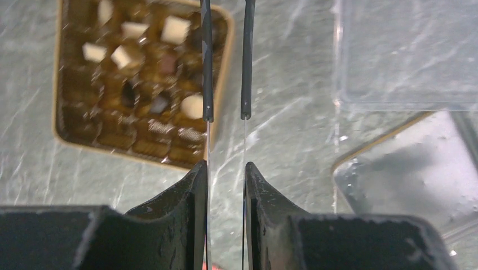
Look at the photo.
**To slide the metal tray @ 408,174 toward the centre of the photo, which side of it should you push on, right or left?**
right

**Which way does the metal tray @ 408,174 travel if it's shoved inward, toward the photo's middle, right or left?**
left

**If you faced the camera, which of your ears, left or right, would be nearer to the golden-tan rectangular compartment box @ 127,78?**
right

